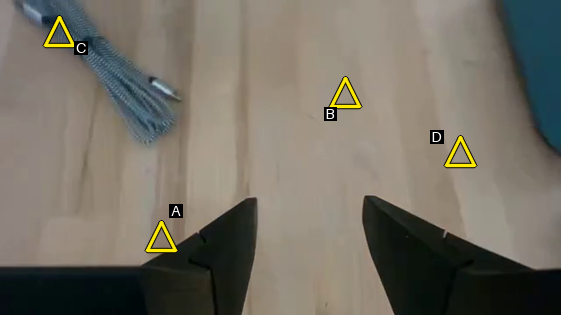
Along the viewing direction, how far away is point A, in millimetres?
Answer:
Estimated at 190 mm.
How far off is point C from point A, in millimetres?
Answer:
Around 179 mm.
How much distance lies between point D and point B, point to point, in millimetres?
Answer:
They're about 118 mm apart.
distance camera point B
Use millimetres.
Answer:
256 mm or so.
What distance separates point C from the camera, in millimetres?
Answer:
The depth is 217 mm.
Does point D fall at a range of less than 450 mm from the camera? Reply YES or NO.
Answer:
YES.
